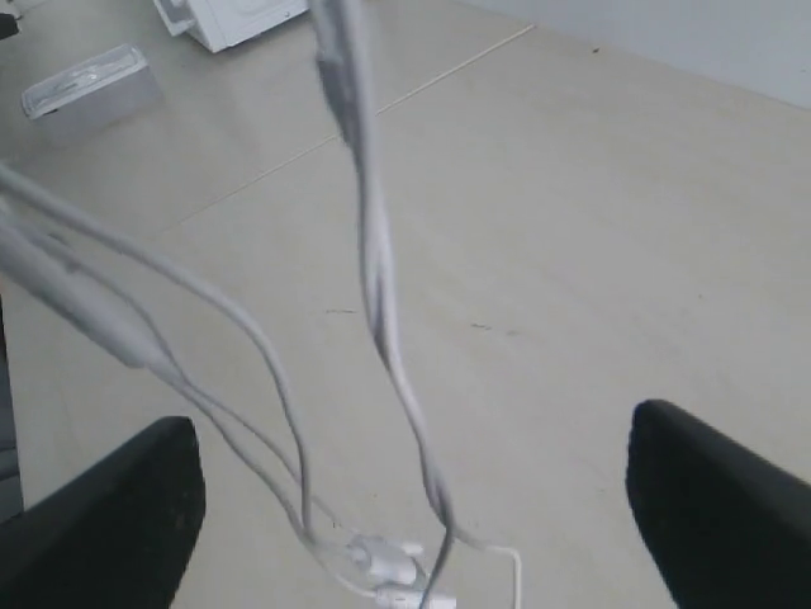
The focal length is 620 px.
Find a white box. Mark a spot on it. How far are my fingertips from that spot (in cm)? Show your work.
Where the fingertips would meet: pixel (411, 455), depth ~ 12.0 cm
White box: pixel (110, 85), depth ~ 92.0 cm
Forward = object depth - fingertip depth = 92.0 - 12.0 = 80.0 cm
Right of the fingertips ~ -42.8 cm
Down from the fingertips ~ -31.7 cm
Straight-line distance = sqrt(forward**2 + right**2 + down**2) = sqrt(80.0**2 + (-42.8)**2 + (-31.7)**2) = 96.1 cm
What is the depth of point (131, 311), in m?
0.594
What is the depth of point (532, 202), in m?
0.559
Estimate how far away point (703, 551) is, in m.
0.095
